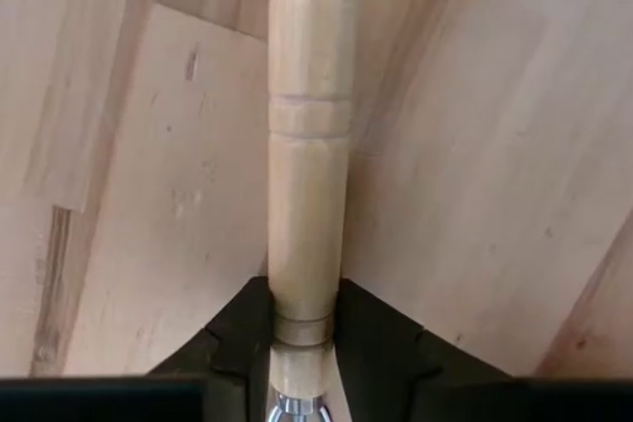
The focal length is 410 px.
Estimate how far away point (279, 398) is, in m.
0.105
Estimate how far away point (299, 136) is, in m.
0.080
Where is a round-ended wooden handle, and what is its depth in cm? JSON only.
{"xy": [310, 33], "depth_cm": 7.4}
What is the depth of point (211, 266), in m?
0.106
